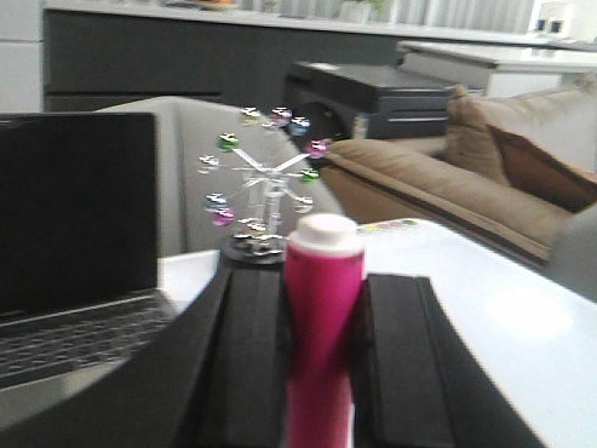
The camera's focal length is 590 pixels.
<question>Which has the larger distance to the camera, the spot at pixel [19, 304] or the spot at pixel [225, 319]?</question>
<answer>spot at pixel [19, 304]</answer>
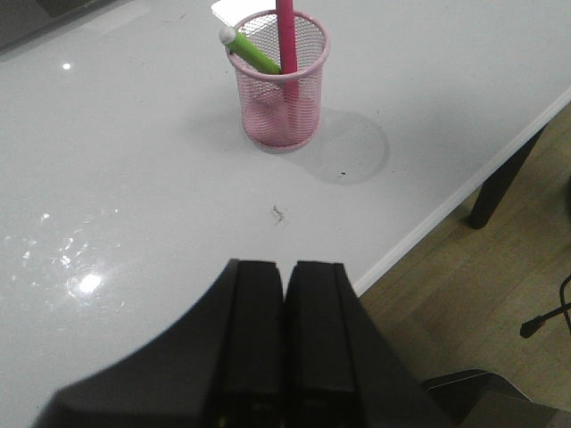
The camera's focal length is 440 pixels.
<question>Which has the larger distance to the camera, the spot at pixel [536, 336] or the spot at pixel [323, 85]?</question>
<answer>spot at pixel [536, 336]</answer>
